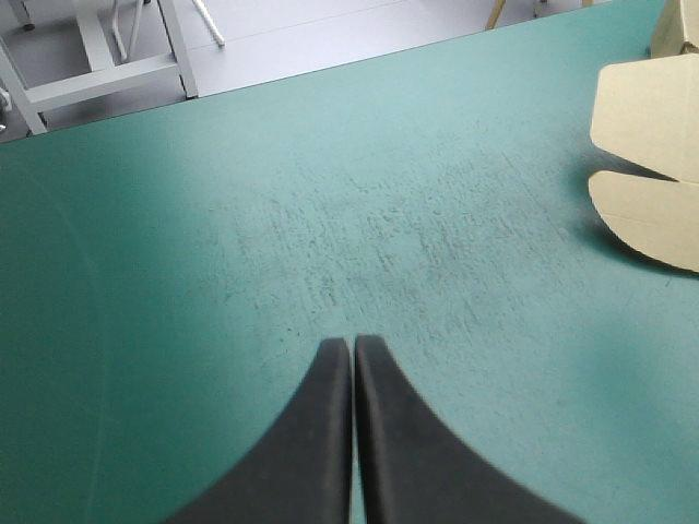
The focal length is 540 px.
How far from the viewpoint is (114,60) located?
236.1 cm

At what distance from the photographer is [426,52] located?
0.848m

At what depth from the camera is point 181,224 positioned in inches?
24.74

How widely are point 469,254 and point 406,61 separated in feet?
1.264

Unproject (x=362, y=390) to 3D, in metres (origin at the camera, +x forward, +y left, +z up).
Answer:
(0.094, -0.003, -0.027)

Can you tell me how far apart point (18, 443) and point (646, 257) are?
623 millimetres

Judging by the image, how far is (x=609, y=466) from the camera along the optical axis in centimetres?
43.5

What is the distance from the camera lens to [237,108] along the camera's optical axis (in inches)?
30.43

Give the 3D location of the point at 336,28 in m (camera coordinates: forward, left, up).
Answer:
(2.554, 0.040, 0.972)

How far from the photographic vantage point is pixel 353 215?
627 mm

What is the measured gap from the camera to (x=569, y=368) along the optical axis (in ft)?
1.612

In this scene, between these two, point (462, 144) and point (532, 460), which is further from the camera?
point (462, 144)

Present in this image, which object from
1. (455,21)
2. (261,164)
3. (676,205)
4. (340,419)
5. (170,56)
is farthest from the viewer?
(455,21)

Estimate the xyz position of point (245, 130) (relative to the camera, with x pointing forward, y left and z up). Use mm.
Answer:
(739, 137, 143)

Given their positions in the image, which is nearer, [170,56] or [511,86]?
[511,86]

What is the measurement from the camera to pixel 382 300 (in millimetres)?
548

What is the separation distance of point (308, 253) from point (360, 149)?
18.6 centimetres

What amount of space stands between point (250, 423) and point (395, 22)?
2423 millimetres

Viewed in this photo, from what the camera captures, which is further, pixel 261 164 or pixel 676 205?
pixel 261 164

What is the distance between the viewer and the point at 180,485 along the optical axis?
43.8 centimetres

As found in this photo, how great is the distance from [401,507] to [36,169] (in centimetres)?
76.5

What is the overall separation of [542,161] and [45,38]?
2.664 m

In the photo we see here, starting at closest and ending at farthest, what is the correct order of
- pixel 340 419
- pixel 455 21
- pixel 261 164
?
pixel 340 419, pixel 261 164, pixel 455 21
